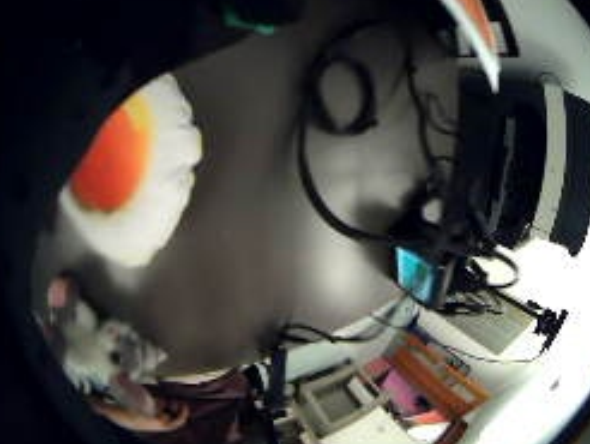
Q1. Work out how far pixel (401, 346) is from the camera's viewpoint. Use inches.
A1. 95.1 in

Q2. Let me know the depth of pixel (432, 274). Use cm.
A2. 19.0 cm

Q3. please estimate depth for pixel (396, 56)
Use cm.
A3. 14.4 cm

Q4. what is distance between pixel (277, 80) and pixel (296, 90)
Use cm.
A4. 1.9 cm

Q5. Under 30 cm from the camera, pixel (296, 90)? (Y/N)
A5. Y

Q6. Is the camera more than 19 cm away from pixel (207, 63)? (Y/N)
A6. N

